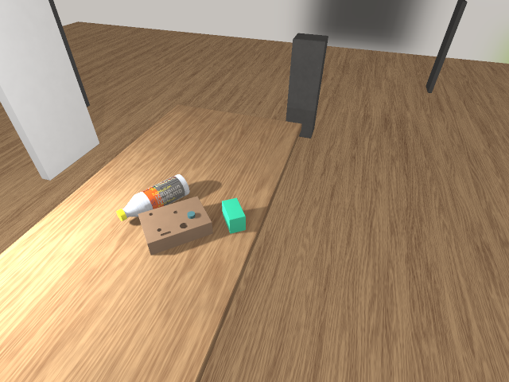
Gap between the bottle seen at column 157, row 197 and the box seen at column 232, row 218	4.7 inches
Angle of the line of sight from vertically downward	50°
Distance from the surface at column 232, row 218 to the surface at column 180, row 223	5.1 inches
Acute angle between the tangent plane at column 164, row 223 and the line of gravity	90°
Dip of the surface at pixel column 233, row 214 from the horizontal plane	1°
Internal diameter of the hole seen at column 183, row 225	0.8 inches
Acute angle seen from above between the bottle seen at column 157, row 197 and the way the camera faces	46°
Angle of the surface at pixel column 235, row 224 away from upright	0°
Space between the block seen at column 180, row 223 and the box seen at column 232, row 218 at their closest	1.6 inches
